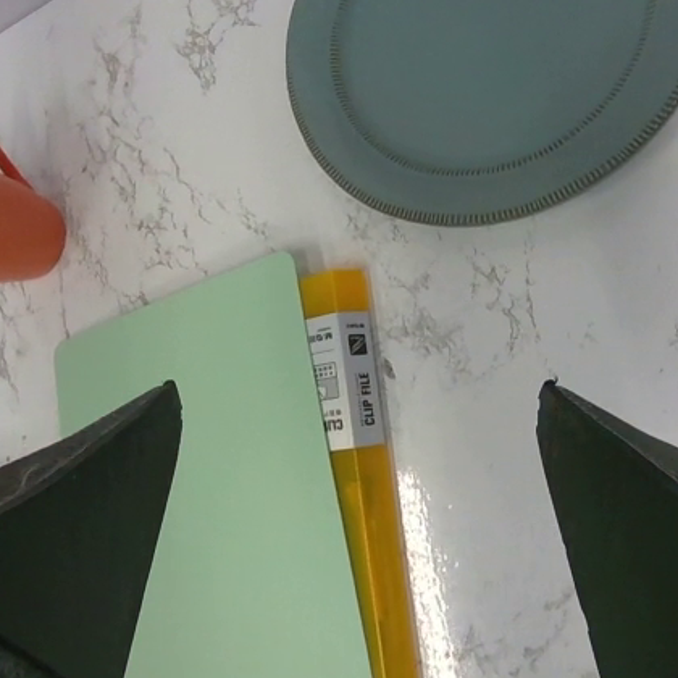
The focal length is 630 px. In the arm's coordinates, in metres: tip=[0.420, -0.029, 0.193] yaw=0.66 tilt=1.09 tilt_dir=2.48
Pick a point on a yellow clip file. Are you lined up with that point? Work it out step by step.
Yellow clip file: at (360, 507)
Going straight down, the gripper lands at: (514, 410)
Offset right in the picture ~ -0.075 m
Offset up in the picture ~ -0.047 m
Picture right, in the arm's axes = (cos(yaw), sin(yaw)) = (cos(0.66), sin(0.66)) = (0.790, 0.613)
Picture up, in the arm's axes = (-sin(yaw), cos(yaw)) = (-0.613, 0.790)
Move = offset right * picture right + offset up * picture up = -0.075 * (0.790, 0.613) + (-0.047) * (-0.613, 0.790) = (-0.030, -0.083) m
New position = tip + move = (0.420, -0.029) + (-0.030, -0.083) = (0.390, -0.112) m
Distance to move = sqrt((-0.030)**2 + (-0.083)**2) = 0.088 m
Lined up (within 0.02 m)? 0.088 >= 0.02, so no
